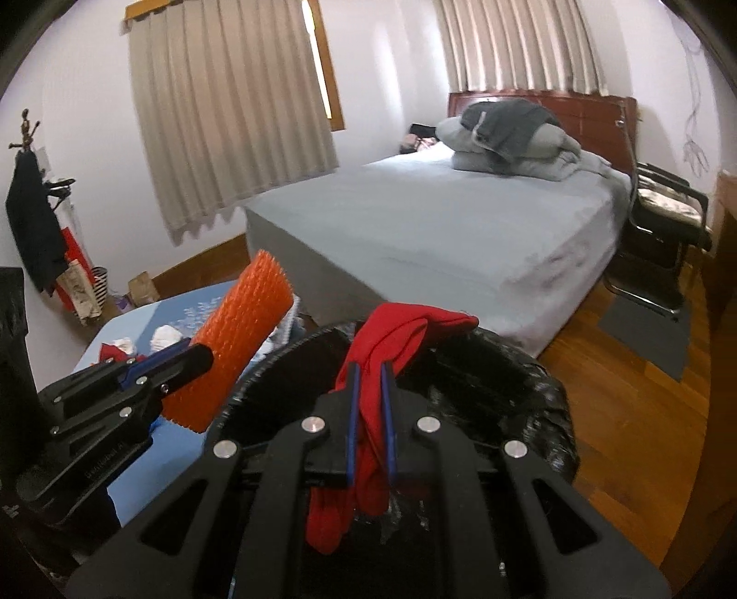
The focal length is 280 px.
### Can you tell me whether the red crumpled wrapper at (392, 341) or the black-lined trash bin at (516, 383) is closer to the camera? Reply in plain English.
The red crumpled wrapper is closer.

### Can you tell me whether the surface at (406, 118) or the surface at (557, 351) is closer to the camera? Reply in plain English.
The surface at (557, 351) is closer.

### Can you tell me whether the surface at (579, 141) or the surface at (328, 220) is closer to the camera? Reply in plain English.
The surface at (328, 220) is closer.

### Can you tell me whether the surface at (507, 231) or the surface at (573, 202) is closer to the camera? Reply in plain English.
The surface at (507, 231) is closer.

